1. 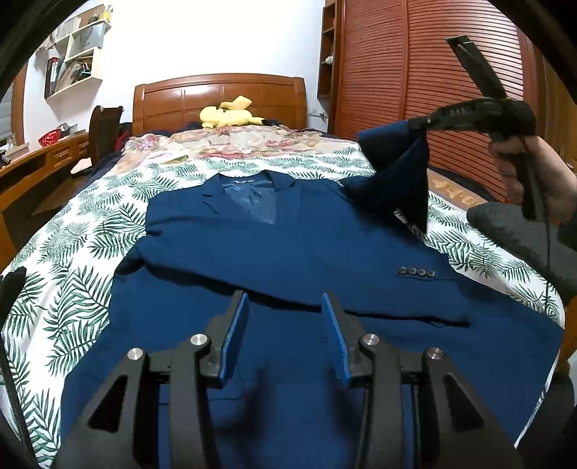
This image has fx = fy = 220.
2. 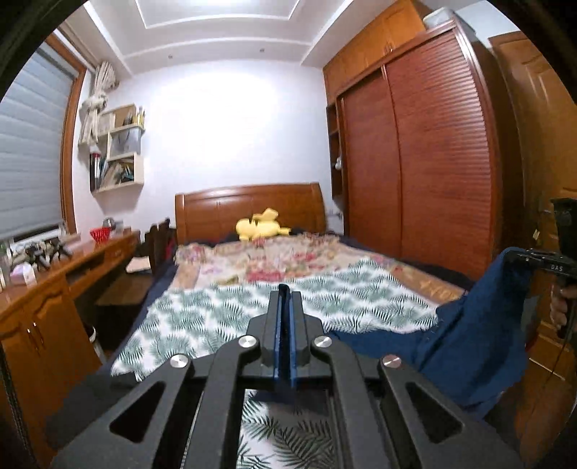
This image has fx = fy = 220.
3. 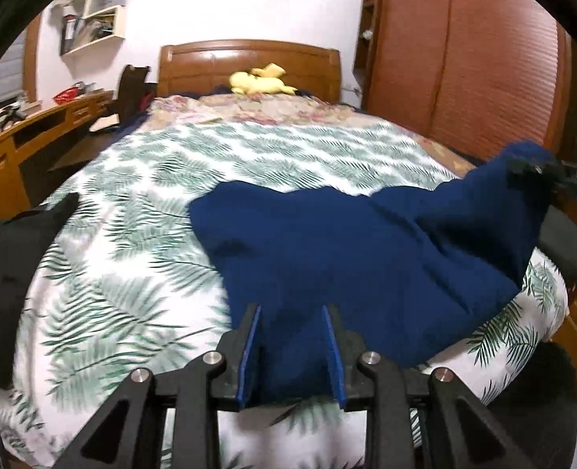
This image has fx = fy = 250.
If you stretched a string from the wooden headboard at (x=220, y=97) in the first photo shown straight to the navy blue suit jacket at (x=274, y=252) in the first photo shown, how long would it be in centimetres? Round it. 168cm.
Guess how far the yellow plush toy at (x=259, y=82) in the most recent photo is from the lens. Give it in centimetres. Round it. 148cm.
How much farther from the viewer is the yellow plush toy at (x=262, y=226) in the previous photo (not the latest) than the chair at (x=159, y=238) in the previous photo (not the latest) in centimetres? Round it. 61cm.
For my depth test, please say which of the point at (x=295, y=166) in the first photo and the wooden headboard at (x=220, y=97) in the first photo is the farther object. The wooden headboard at (x=220, y=97) in the first photo.
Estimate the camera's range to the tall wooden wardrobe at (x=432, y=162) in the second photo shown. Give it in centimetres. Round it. 96cm.
